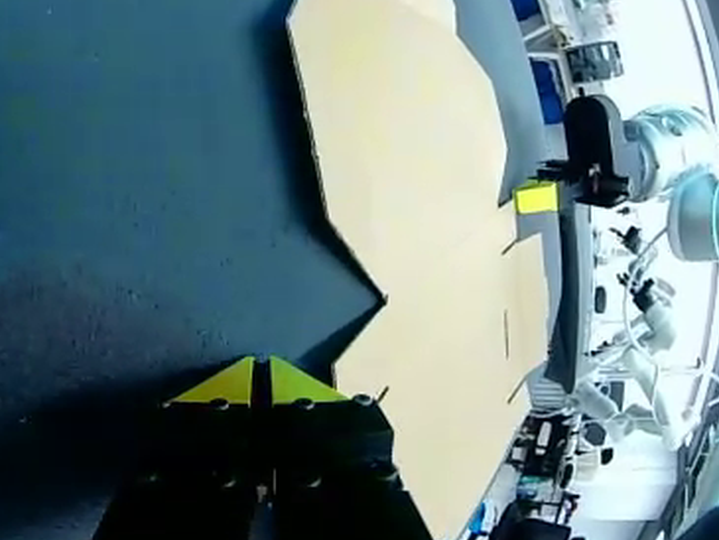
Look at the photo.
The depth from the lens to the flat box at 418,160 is 19.3 cm.
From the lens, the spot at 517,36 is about 57.4 cm away.
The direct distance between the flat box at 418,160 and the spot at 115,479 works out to 17.6 cm.
